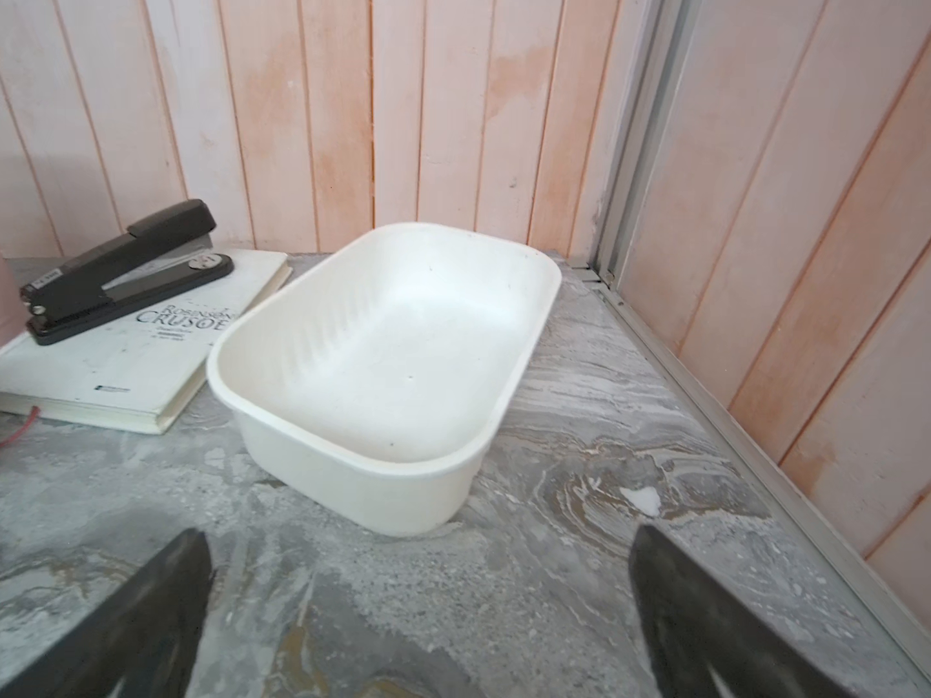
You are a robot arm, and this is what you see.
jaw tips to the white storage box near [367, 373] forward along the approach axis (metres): 0.22
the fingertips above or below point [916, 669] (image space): above
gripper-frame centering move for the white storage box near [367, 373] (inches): left 2 and down 4
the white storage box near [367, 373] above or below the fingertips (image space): above
